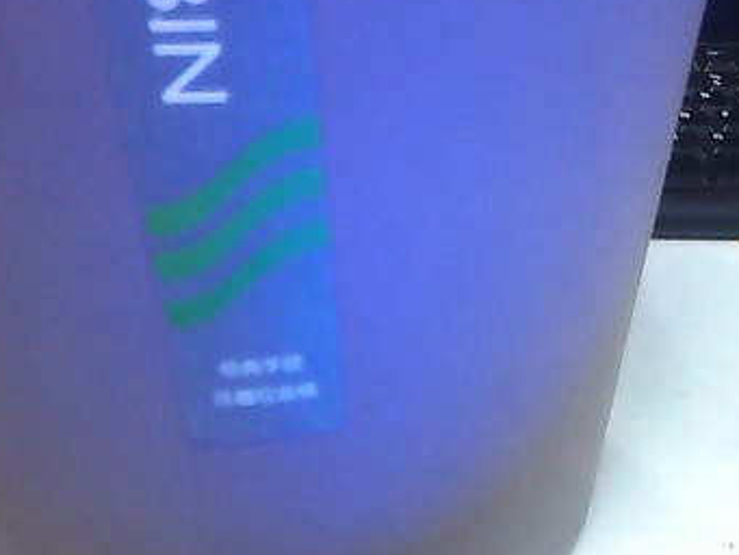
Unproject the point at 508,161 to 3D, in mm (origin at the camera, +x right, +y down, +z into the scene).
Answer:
(20, -17, 140)

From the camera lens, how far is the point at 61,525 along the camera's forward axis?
7.12 inches

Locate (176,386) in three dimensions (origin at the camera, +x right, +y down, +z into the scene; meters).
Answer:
(-0.030, 0.017, 0.157)

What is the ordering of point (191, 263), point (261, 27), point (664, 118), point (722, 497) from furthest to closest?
point (722, 497) > point (664, 118) > point (191, 263) > point (261, 27)

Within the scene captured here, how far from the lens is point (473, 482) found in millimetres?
179

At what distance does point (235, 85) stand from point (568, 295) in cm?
7.2

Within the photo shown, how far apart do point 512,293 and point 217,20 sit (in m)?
0.064

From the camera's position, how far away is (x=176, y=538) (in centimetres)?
17.5

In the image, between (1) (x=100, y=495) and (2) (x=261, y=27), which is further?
(1) (x=100, y=495)

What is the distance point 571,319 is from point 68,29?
0.095 meters

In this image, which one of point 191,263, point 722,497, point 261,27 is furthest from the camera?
point 722,497

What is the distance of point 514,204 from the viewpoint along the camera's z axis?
146 mm

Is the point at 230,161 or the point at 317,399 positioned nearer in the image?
the point at 230,161

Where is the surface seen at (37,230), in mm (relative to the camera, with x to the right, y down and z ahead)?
(-47, -7, 145)

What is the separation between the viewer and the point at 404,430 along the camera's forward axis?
0.535 ft

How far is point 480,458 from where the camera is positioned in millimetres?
175

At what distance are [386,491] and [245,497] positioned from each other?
0.078 ft

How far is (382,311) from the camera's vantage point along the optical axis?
148mm

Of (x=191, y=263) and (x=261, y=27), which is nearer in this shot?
(x=261, y=27)

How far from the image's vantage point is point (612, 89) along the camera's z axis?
147mm

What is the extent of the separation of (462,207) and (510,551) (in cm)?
8.8

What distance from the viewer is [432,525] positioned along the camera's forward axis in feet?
0.588

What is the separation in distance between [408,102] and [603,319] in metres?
0.074
